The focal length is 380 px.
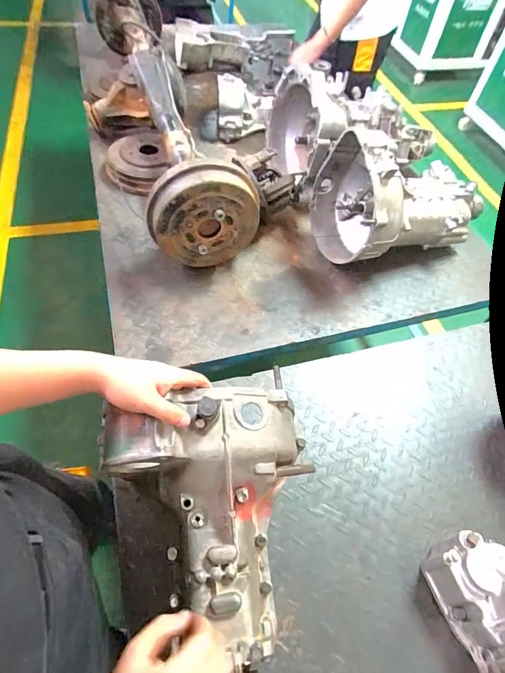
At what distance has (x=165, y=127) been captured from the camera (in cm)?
114.7

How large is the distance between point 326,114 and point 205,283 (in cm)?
55.0

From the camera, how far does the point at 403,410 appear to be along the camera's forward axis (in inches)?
32.38

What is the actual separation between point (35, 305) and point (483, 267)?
7.714 ft

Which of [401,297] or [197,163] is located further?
[401,297]

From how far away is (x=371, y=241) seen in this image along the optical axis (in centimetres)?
89.1

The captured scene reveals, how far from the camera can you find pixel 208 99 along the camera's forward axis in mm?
1547

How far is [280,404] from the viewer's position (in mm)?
541

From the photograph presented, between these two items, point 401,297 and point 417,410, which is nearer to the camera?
point 417,410

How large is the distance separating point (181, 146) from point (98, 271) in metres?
1.49

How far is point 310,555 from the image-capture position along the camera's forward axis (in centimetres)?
64.4

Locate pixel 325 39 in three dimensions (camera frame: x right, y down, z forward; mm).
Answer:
(290, -1180, 1520)

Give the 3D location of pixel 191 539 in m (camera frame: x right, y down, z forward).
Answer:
(-0.076, 0.251, 0.473)

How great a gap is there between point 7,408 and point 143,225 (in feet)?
2.60

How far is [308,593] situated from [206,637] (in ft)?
1.03

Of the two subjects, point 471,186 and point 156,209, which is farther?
point 471,186

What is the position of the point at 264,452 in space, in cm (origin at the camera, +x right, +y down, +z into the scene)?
(1.5, 15.0, 49.4)

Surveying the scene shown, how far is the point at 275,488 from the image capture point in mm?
548

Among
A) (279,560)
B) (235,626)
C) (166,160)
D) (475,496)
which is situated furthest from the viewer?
(166,160)

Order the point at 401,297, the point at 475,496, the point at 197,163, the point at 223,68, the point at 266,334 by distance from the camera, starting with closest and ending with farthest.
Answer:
the point at 475,496
the point at 197,163
the point at 266,334
the point at 401,297
the point at 223,68

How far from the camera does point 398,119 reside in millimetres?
1138

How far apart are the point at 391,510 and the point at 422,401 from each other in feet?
0.83

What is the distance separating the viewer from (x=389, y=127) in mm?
1158
